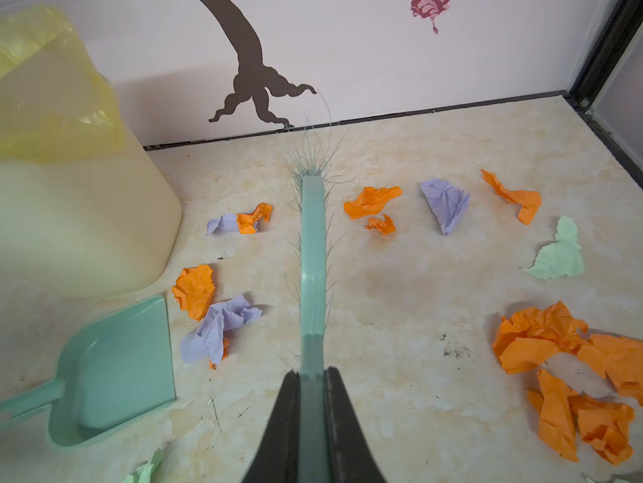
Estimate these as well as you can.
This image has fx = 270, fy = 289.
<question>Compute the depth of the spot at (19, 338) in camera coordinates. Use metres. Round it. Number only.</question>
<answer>0.39</answer>
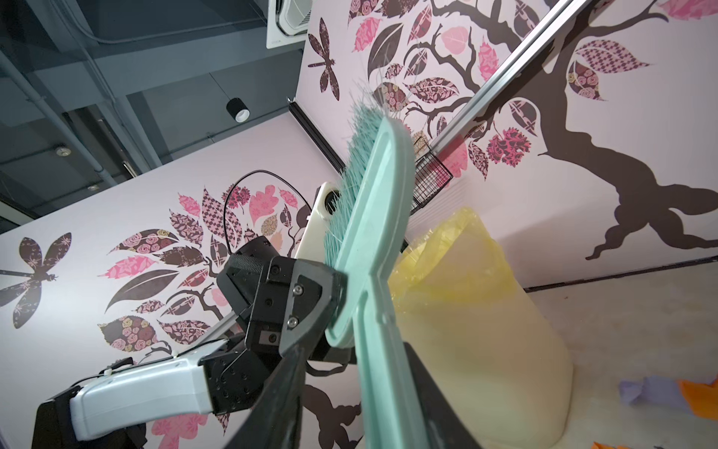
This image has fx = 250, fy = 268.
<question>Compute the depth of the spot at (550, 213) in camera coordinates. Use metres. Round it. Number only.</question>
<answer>0.56</answer>
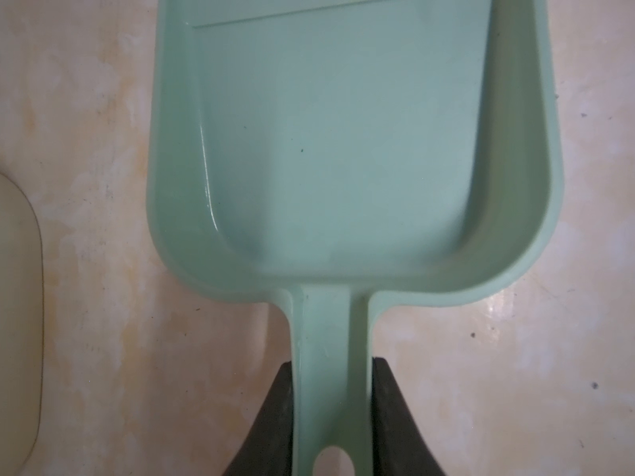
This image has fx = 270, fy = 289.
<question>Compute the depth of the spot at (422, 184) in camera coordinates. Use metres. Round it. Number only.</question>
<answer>0.11</answer>
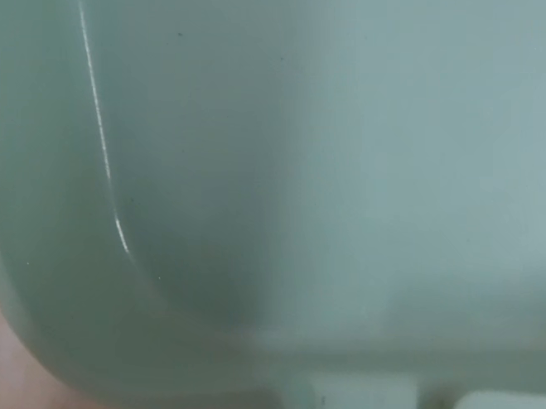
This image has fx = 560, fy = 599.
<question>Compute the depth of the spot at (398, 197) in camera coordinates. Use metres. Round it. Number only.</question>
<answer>0.11</answer>
